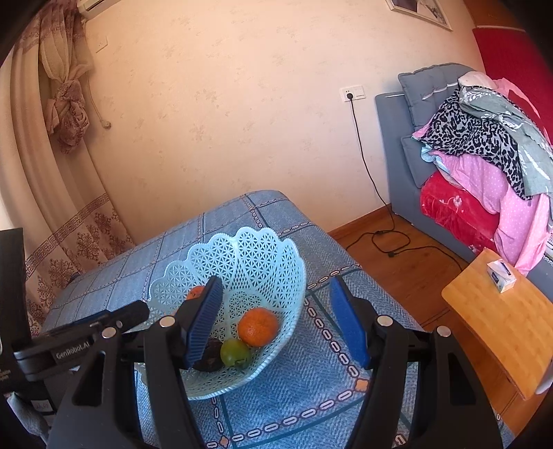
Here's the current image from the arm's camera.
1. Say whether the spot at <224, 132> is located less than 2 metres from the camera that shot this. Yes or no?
yes
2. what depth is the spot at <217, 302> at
11 centimetres
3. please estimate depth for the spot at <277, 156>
112 centimetres
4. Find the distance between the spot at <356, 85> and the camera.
103 centimetres
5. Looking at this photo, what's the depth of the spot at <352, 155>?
122 centimetres
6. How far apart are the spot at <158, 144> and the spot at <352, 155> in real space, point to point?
113 centimetres
